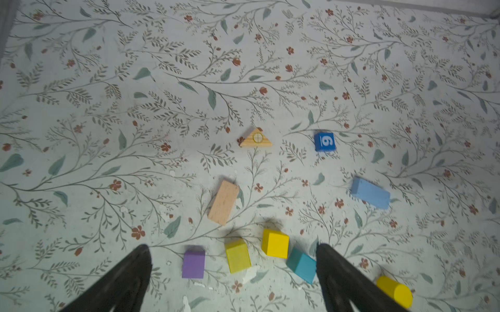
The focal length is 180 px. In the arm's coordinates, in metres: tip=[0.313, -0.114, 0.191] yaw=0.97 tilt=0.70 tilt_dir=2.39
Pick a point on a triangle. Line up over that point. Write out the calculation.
Triangle: pixel (256, 140)
Spot straight below the gripper: (219, 217)
Error right in the image ≈ 0.060 m
Error up in the image ≈ 0.116 m
Image right, in the arm's axes = (cos(yaw), sin(yaw)) = (cos(0.97), sin(0.97)) = (0.565, 0.825)
Image up, in the arm's axes = (-sin(yaw), cos(yaw)) = (-0.825, 0.565)
Move = error right × image right + error up × image up = 0.060 × (0.565, 0.825) + 0.116 × (-0.825, 0.565) = (-0.062, 0.115) m
Target = tip + move = (0.313, -0.114) + (-0.062, 0.115) = (0.251, 0.001) m
Distance to move = √((-0.062)² + 0.115²) = 0.131 m
Already lined up (within 0.02 m)? 0.131 ≥ 0.02, so no
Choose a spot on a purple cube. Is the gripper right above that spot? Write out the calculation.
Purple cube: pixel (193, 265)
Spot straight below the gripper: (219, 217)
Error right in the image ≈ -0.036 m
Error up in the image ≈ -0.059 m
Image right, in the arm's axes = (cos(yaw), sin(yaw)) = (cos(0.97), sin(0.97)) = (0.565, 0.825)
Image up, in the arm's axes = (-sin(yaw), cos(yaw)) = (-0.825, 0.565)
Move = error right × image right + error up × image up = -0.036 × (0.565, 0.825) + (-0.059) × (-0.825, 0.565) = (0.028, -0.063) m
Target = tip + move = (0.313, -0.114) + (0.028, -0.063) = (0.341, -0.177) m
Distance to move = √(0.028² + (-0.063)²) = 0.069 m
Lined up (within 0.02 m)? 0.069 ≥ 0.02, so no
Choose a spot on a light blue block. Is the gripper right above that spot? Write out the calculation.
Light blue block: pixel (365, 191)
Spot straight below the gripper: (219, 217)
Error right in the image ≈ 0.250 m
Error up in the image ≈ 0.035 m
Image right, in the arm's axes = (cos(yaw), sin(yaw)) = (cos(0.97), sin(0.97)) = (0.565, 0.825)
Image up, in the arm's axes = (-sin(yaw), cos(yaw)) = (-0.825, 0.565)
Move = error right × image right + error up × image up = 0.250 × (0.565, 0.825) + 0.035 × (-0.825, 0.565) = (0.112, 0.226) m
Target = tip + move = (0.313, -0.114) + (0.112, 0.226) = (0.425, 0.112) m
Distance to move = √(0.112² + 0.226²) = 0.252 m
Lined up (within 0.02 m)? 0.252 ≥ 0.02, so no
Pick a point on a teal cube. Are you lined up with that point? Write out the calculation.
Teal cube: pixel (301, 263)
Spot straight below the gripper: (219, 217)
Error right in the image ≈ 0.117 m
Error up in the image ≈ -0.061 m
Image right, in the arm's axes = (cos(yaw), sin(yaw)) = (cos(0.97), sin(0.97)) = (0.565, 0.825)
Image up, in the arm's axes = (-sin(yaw), cos(yaw)) = (-0.825, 0.565)
Move = error right × image right + error up × image up = 0.117 × (0.565, 0.825) + (-0.061) × (-0.825, 0.565) = (0.116, 0.062) m
Target = tip + move = (0.313, -0.114) + (0.116, 0.062) = (0.429, -0.052) m
Distance to move = √(0.116² + 0.062²) = 0.132 m
Lined up (within 0.02 m)? 0.132 ≥ 0.02, so no
